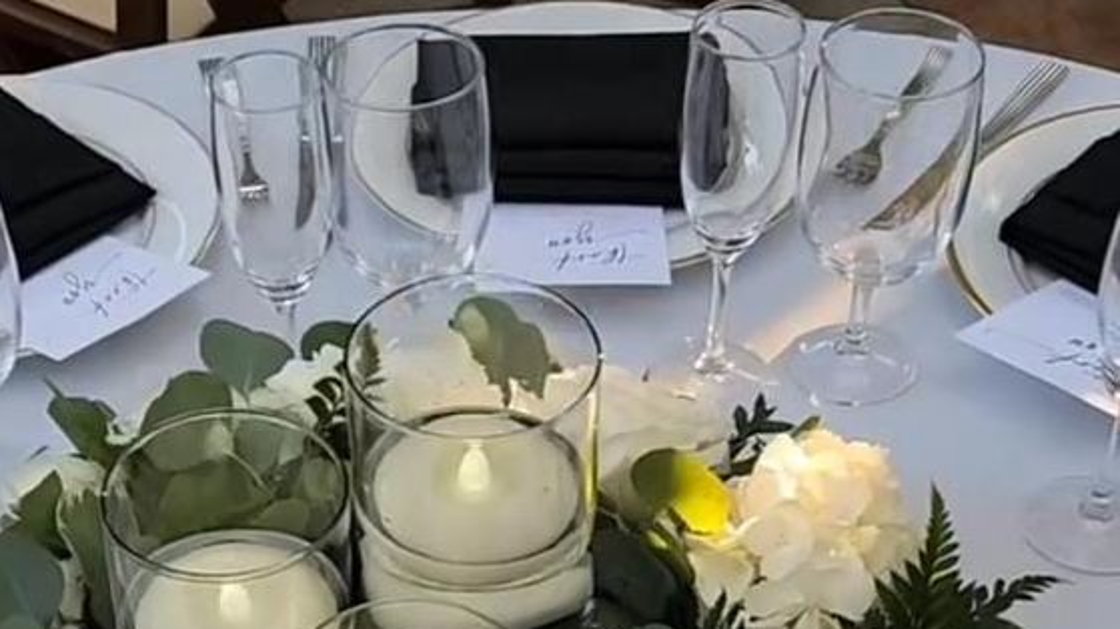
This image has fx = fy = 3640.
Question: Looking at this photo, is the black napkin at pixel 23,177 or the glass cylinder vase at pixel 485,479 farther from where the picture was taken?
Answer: The black napkin.

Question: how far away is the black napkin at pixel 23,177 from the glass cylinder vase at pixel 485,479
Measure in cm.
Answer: Roughly 51 cm.

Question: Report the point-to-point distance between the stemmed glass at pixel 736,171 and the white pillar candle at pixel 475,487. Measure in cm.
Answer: Roughly 35 cm.

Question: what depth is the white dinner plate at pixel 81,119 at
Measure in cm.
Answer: Roughly 201 cm.

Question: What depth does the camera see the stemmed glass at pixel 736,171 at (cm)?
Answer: Roughly 179 cm.

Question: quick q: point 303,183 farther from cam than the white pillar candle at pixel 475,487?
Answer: Yes.

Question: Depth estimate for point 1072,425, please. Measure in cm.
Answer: Roughly 184 cm.

